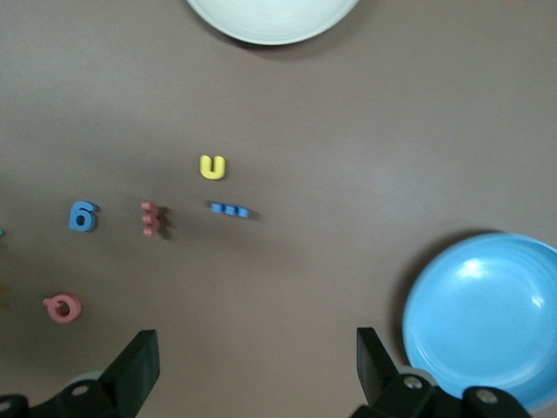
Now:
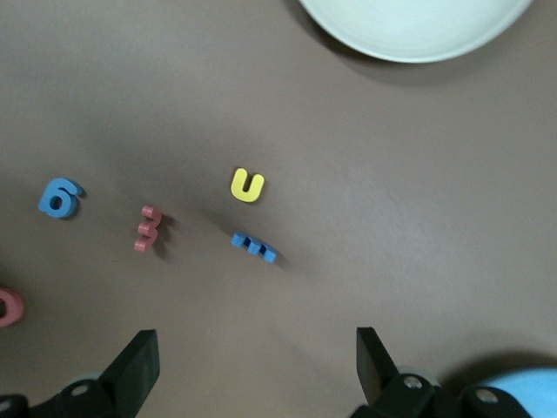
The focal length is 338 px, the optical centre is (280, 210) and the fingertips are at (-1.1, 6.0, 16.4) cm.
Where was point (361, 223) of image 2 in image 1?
[306, 170]
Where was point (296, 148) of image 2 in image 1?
[240, 128]
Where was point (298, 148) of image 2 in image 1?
[242, 128]
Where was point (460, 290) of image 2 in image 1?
[398, 199]
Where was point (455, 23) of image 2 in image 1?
out of view
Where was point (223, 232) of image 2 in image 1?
[205, 206]
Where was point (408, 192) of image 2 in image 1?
[334, 136]
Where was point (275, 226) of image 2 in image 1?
[242, 190]
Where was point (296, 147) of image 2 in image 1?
[240, 128]
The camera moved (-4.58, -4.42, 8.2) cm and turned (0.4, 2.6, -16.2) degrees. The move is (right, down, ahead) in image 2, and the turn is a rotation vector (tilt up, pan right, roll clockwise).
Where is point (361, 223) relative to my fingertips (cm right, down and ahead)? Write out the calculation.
In image 1: (306, 170)
Lens distortion: small
With the camera's turn undone = (306, 170) rotated by (-0.4, -2.6, 16.2) degrees = (301, 179)
Disparity in x = 301 - 361 = -60 px
Pixels from centre = 301 - 280 = 21 px
Depth = (focal length × move right - pixels from centre × move ahead) / disparity = (338 × (-4.58) - 21 × 8.2) / (-60) = (-1548.04 - 172.2) / (-60) = -1720.24 / (-60) = 28.7 cm
Right of the camera = (x - centre x) × depth / focal length = (361 - 280) × 28.7 / 338 = 6.9 cm
Down from the camera = (y - centre y) × depth / focal length = (223 - 210) × 28.7 / 338 = 1.1 cm
Offset = (right, down, depth) - fingertips = (6.9, 1.1, 28.7) - (-1.1, 6.0, 16.4) = (8.0, -4.9, 12.3) cm
Is that point where the fingertips would close? no
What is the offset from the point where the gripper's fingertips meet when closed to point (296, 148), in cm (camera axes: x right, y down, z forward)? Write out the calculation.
In image 1: (240, 128)
Lens distortion: small
With the camera's turn undone = (240, 128) rotated by (-0.4, -2.6, 16.2) degrees = (249, 120)
Disparity in x = 249 - 296 = -47 px
Pixels from centre = 249 - 280 = -31 px
Depth = (focal length × move right - pixels from centre × move ahead) / disparity = (338 × (-4.58) - (-31) × 8.2) / (-47) = (-1548.04 - (-254.2)) / (-47) = -1293.84 / (-47) = 27.5 cm
Right of the camera = (x - centre x) × depth / focal length = (296 - 280) × 27.5 / 338 = 1.3 cm
Down from the camera = (y - centre y) × depth / focal length = (148 - 210) × 27.5 / 338 = -5.0 cm
Offset = (right, down, depth) - fingertips = (1.3, -5.0, 27.5) - (-1.1, 6.0, 16.4) = (2.4, -11.0, 11.1) cm
Is that point where the fingertips would close? no
